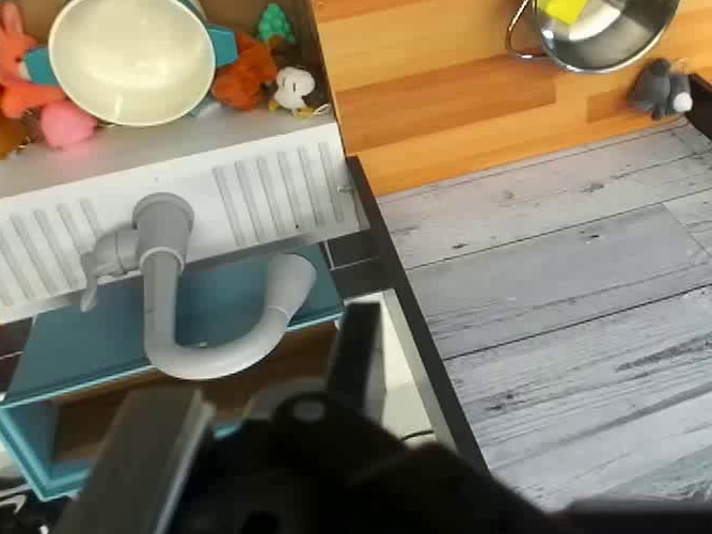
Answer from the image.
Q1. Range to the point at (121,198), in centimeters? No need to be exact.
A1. Maybe 68 centimeters.

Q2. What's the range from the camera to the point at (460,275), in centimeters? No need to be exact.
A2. About 60 centimeters from the camera.

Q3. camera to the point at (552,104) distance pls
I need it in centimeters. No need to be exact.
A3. 70 centimeters or so.

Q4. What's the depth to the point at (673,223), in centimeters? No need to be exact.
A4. It's about 59 centimeters away.

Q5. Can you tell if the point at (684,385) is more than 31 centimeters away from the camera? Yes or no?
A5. yes

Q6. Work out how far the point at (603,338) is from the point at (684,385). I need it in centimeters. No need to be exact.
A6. Looks like 6 centimeters.

